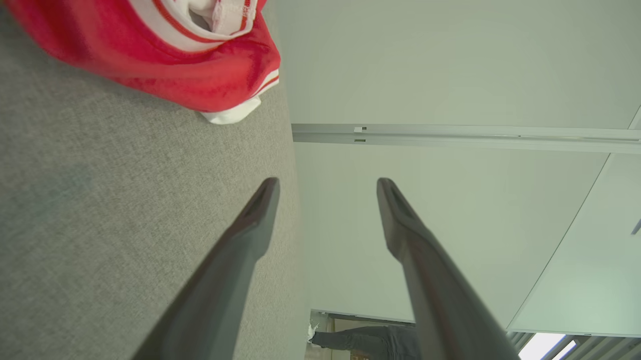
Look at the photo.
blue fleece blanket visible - False
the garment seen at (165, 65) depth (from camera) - 100 mm
